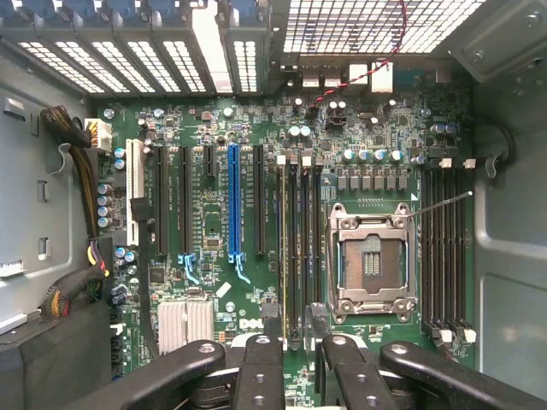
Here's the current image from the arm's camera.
<question>Is the spot at (x=521, y=234) nearer the camera than the spot at (x=381, y=332), or is it the reverse? Use a full sentence.</question>
<answer>Out of the spot at (x=521, y=234) and the spot at (x=381, y=332), closest to the camera is the spot at (x=521, y=234).</answer>
<question>Which has the larger depth value, the spot at (x=240, y=85) or the spot at (x=77, y=289)? Use a full sentence.</question>
<answer>Seen from the camera, of the spot at (x=240, y=85) and the spot at (x=77, y=289) the further one is the spot at (x=240, y=85).</answer>
<question>Which one is closer to the lens, the spot at (x=105, y=41) or the spot at (x=436, y=88), in this image? Use a full sentence.</question>
<answer>Weighing the spot at (x=105, y=41) against the spot at (x=436, y=88) for camera distance, the nearer is the spot at (x=105, y=41).</answer>
<question>How far off is the spot at (x=128, y=108) from whoever took this picture, in meters? Answer in a sentence.</question>
<answer>The distance from the camera to the spot at (x=128, y=108) comes out to 0.283 m.</answer>
<question>Next, the distance between the spot at (x=436, y=88) and the spot at (x=77, y=289). (in meters) Use a full sentence.</question>
<answer>In the real scene, the spot at (x=436, y=88) and the spot at (x=77, y=289) are separated by 0.314 m, point to point.</answer>
